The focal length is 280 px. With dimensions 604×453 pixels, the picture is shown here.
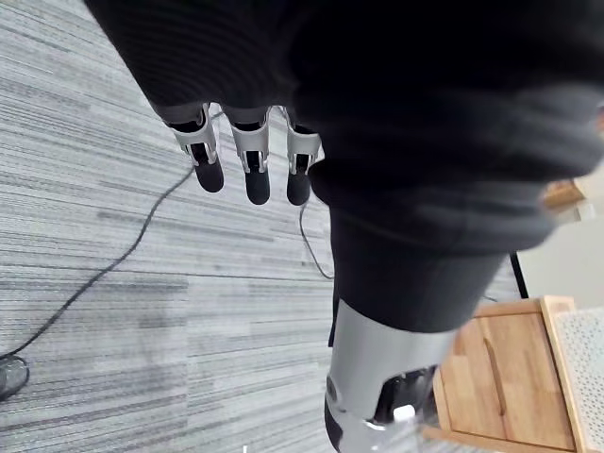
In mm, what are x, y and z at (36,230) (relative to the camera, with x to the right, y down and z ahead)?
(-544, -10, 566)

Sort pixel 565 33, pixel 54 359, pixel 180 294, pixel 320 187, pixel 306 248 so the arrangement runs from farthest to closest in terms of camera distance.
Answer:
1. pixel 306 248
2. pixel 180 294
3. pixel 54 359
4. pixel 320 187
5. pixel 565 33

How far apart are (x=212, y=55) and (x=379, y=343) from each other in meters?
0.081

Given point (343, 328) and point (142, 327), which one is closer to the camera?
point (343, 328)

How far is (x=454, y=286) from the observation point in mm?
64

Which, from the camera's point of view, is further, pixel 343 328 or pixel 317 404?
pixel 317 404

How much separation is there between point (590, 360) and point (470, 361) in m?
0.320

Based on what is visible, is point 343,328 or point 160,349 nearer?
point 343,328

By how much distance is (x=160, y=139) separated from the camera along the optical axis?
0.773m

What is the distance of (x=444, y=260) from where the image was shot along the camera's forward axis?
2.40 inches

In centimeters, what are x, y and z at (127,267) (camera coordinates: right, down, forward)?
(-41.0, 7.1, 64.6)

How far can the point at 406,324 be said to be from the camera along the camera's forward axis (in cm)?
6.8

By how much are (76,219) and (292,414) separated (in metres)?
0.726

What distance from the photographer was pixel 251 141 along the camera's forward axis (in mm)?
147

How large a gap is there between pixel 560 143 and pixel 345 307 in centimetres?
5.6

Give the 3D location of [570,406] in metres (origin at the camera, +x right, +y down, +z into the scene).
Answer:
(0.696, 0.453, 0.747)

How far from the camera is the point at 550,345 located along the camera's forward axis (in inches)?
31.84

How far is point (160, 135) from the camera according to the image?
2.544 feet

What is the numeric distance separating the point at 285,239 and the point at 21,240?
633 millimetres

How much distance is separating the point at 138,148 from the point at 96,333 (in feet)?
1.466

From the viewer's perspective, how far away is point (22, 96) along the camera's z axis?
60.7 cm

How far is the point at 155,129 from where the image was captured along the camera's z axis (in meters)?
0.771

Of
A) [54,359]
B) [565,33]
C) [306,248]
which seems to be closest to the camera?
[565,33]
